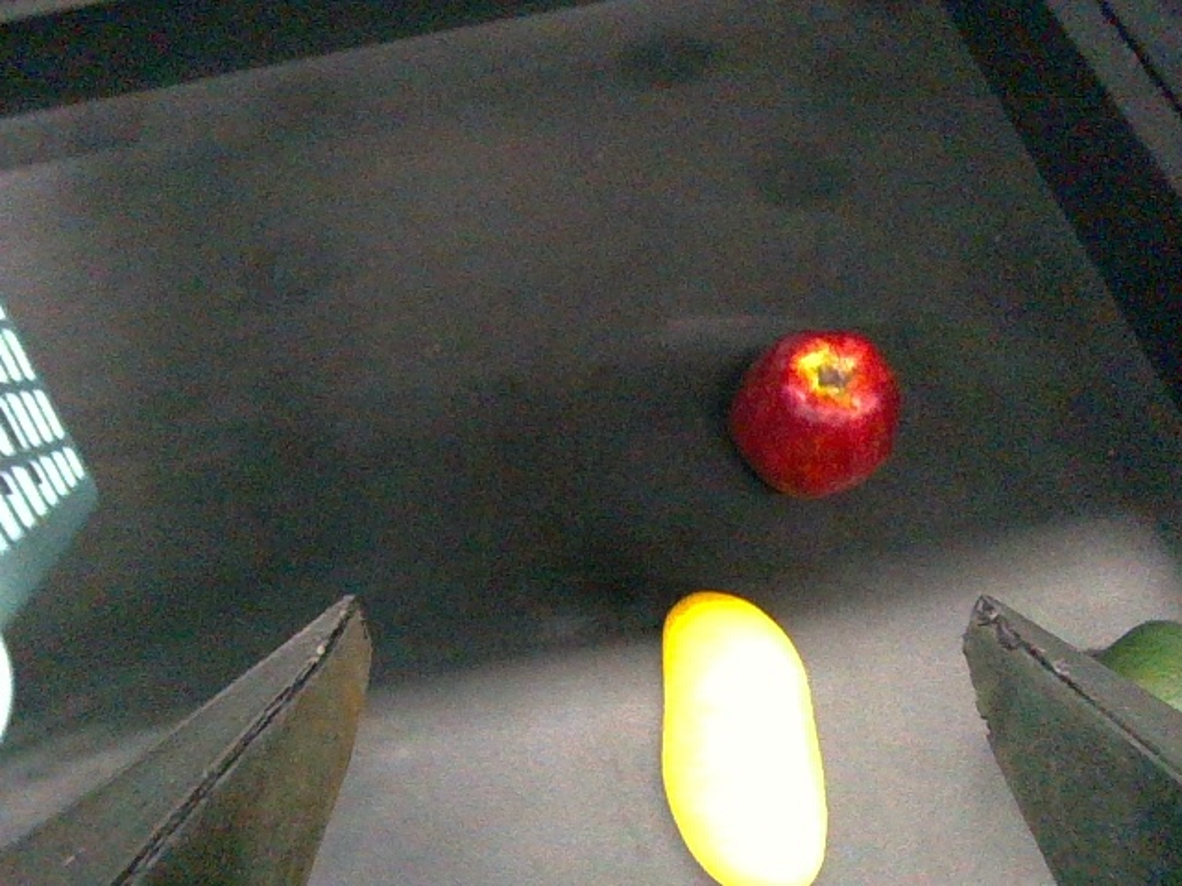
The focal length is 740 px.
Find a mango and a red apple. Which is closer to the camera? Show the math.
Mango: at (743, 739), depth ≈ 27.5 cm
Red apple: at (817, 410), depth ≈ 30.5 cm
Depths: 27.5 < 30.5
Closer to the camera: mango
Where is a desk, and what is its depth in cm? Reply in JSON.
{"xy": [460, 277], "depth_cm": 43.7}
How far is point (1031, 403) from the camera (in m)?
0.364
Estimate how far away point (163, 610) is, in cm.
36.7
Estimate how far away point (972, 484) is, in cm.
35.0
